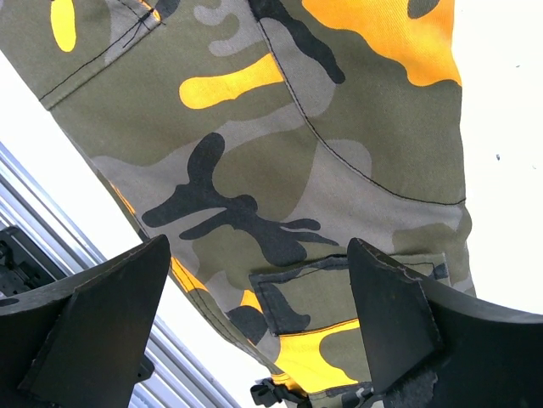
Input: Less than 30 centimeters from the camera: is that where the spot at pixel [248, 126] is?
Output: Yes.
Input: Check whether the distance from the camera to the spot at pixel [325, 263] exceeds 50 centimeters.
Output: No.
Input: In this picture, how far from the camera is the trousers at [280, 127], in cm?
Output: About 19.8 centimeters.
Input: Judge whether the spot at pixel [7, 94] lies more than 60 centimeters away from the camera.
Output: No.
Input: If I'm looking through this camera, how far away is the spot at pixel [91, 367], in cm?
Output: About 8.6 centimeters.
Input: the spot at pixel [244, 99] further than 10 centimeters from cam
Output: Yes.
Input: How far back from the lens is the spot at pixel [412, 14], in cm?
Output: About 14.8 centimeters.
